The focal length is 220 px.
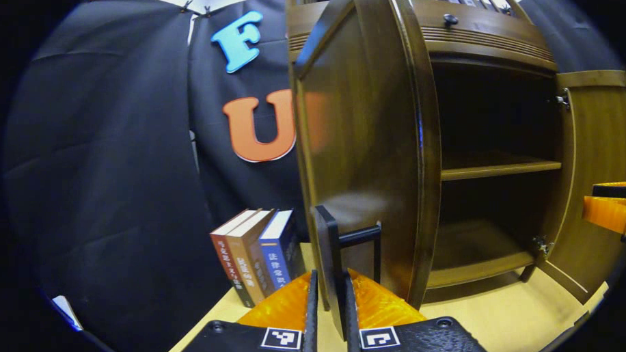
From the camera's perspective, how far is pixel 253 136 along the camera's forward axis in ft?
2.465

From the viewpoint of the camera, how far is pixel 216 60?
71.1 cm

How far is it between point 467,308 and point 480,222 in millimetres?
338

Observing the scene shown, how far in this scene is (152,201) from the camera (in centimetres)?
58.6

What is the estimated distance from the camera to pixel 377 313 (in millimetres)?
80

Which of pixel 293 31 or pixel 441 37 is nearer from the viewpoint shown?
pixel 441 37

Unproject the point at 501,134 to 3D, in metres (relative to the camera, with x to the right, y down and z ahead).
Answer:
(0.555, -0.142, 0.461)

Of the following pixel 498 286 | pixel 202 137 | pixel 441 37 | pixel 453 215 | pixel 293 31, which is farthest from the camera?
pixel 202 137

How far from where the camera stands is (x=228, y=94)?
73.7 centimetres

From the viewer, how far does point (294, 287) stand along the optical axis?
0.115 metres

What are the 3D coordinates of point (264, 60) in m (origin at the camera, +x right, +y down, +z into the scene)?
(-0.188, -0.478, 0.687)

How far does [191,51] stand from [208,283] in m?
1.106

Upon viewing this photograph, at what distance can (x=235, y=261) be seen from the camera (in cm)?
39.2

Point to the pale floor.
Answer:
(493, 324)

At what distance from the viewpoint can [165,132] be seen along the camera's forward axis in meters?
0.632

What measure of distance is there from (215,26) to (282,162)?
78.4cm

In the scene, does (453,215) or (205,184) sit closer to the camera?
(453,215)

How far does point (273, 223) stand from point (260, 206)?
42.1cm
